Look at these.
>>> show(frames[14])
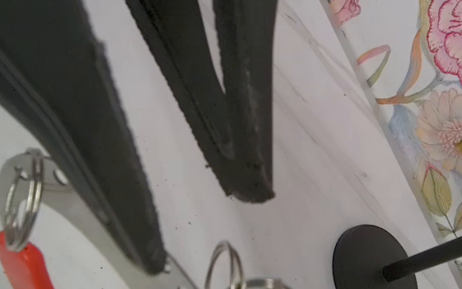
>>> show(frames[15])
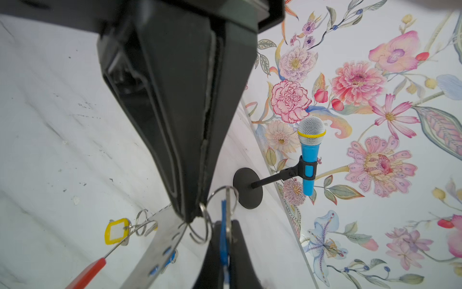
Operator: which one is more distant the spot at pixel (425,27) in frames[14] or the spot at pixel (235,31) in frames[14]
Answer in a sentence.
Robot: That's the spot at pixel (425,27) in frames[14].
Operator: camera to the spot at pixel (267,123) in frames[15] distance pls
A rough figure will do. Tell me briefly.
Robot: Estimated at 65 cm.
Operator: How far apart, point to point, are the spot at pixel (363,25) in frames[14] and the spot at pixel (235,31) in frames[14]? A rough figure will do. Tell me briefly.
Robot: approx 62 cm
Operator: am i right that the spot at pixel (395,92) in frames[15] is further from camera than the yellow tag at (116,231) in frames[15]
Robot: yes
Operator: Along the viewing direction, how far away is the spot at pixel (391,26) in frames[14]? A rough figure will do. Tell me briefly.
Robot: Estimated at 60 cm.
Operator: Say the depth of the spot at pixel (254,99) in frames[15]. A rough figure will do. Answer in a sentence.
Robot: Its depth is about 68 cm.
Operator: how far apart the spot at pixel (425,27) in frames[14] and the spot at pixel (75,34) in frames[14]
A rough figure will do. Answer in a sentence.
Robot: They're about 59 cm apart.
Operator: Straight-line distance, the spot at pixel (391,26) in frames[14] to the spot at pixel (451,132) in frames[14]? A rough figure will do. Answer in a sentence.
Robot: That's roughly 18 cm.
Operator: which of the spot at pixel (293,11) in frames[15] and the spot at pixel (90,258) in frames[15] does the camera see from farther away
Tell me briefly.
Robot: Probably the spot at pixel (293,11) in frames[15].
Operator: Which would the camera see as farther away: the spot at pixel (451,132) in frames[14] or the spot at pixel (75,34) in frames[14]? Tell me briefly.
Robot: The spot at pixel (451,132) in frames[14], I'd say.
